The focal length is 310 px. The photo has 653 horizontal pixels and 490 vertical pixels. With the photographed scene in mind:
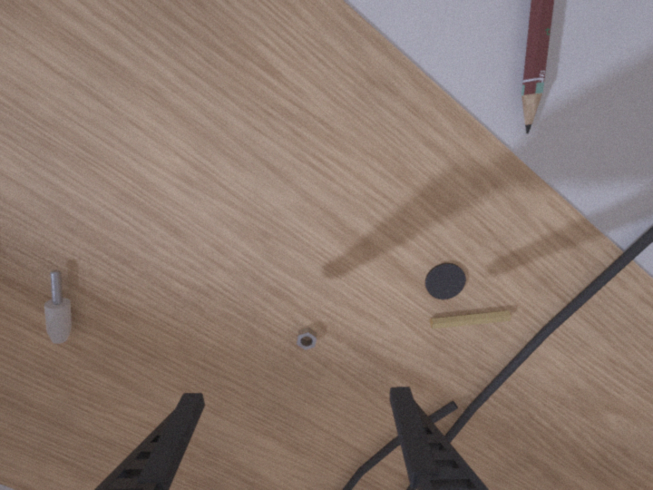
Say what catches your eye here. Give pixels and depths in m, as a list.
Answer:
- nut [304, 342]: 0.167 m
- coin [445, 280]: 0.154 m
- plug [57, 311]: 0.153 m

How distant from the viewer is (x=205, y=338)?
0.553 ft

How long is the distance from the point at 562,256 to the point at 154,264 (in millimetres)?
198

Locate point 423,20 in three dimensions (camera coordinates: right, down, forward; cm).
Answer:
(3.7, -8.5, 12.0)

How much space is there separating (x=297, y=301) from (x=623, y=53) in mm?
172

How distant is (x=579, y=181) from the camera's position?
14.1 cm

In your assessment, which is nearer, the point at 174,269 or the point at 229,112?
the point at 229,112

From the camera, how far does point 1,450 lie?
0.651ft

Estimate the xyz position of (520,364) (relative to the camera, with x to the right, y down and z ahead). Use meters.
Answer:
(0.104, 0.064, 0.168)

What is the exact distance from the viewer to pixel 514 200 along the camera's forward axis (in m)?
0.142

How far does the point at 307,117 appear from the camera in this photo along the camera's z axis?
0.130m

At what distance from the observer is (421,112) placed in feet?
0.425

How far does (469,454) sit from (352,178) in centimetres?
19.0

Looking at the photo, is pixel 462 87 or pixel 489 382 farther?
pixel 489 382

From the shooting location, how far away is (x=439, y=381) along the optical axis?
179mm

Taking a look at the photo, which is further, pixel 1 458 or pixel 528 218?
pixel 1 458

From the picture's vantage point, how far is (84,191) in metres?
0.141

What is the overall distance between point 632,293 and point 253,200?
194 millimetres
